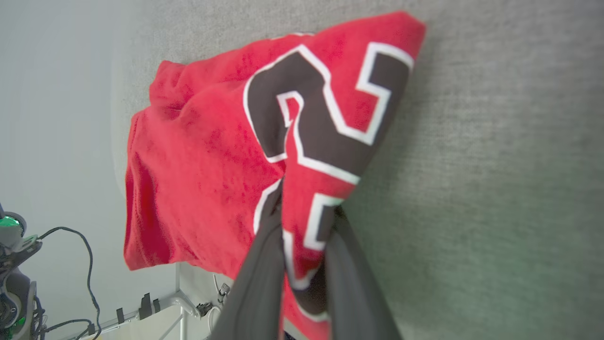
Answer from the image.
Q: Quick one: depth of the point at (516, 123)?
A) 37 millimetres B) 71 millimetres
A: B) 71 millimetres
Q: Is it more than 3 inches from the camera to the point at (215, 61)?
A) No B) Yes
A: B) Yes
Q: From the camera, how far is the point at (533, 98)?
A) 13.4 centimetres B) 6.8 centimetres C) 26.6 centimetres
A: B) 6.8 centimetres
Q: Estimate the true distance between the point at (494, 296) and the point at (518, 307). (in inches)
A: 0.3 inches
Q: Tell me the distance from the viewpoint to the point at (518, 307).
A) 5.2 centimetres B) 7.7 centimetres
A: B) 7.7 centimetres
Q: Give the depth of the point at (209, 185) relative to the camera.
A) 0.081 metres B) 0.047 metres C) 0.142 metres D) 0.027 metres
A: C) 0.142 metres
